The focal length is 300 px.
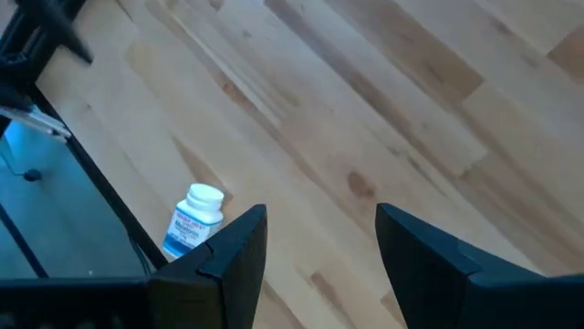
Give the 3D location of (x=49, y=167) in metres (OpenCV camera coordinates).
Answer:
(-1.311, 0.017, 1.542)

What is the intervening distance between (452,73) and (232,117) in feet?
0.773

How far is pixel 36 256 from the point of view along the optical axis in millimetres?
1595

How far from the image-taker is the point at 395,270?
3.53 inches

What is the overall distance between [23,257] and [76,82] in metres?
1.823

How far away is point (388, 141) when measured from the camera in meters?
0.296

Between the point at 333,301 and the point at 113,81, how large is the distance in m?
0.398

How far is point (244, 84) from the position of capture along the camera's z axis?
0.341 metres

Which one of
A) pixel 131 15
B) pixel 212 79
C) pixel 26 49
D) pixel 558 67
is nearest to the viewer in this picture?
pixel 558 67

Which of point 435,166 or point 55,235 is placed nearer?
point 435,166

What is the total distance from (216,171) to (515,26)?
13.13 inches

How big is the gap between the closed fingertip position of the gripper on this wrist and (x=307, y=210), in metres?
0.216

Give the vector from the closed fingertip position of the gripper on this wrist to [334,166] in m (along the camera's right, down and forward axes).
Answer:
(0.028, -0.016, 0.204)

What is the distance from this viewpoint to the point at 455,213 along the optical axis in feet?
0.919

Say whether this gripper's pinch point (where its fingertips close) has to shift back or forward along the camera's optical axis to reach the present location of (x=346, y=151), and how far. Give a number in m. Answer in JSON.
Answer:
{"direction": "forward", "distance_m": 0.200}

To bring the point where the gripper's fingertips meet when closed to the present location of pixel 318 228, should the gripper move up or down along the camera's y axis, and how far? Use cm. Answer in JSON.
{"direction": "down", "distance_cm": 5.0}

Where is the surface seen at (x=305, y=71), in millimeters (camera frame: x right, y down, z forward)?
(8, -100, 319)

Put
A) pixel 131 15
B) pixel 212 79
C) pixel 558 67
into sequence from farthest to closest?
pixel 131 15, pixel 212 79, pixel 558 67

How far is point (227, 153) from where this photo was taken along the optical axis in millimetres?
350

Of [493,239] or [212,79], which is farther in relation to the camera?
[212,79]

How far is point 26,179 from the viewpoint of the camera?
5.176 feet

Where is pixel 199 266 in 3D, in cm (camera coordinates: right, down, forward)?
(-2.1, 2.1, 6.1)

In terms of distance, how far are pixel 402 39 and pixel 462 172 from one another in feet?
0.460

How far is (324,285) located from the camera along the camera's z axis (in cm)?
32.0

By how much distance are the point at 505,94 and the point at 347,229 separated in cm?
19.5

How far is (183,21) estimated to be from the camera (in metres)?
0.363
